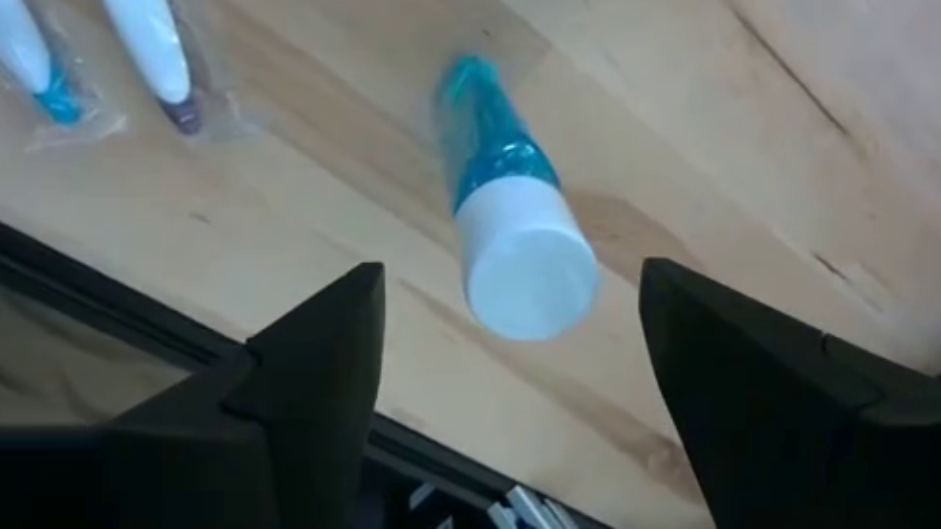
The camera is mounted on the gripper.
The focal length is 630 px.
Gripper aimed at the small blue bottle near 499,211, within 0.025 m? Yep.
